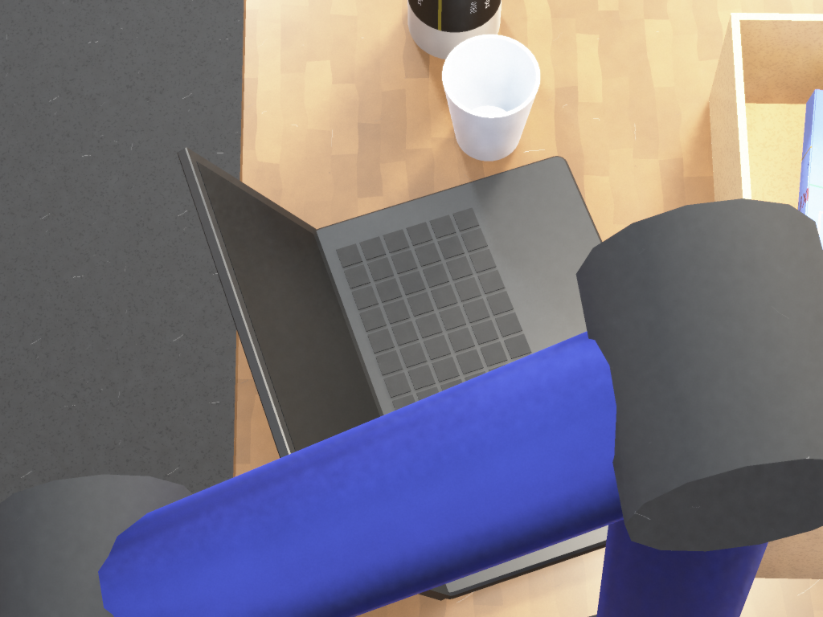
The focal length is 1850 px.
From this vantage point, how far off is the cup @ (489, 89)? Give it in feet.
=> 4.8 ft from the camera.
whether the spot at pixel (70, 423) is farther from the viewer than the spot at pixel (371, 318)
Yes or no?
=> Yes.
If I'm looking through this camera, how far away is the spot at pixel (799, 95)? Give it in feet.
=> The spot at pixel (799, 95) sits about 4.8 ft away.
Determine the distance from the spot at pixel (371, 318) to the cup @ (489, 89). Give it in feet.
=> 0.7 ft or so.
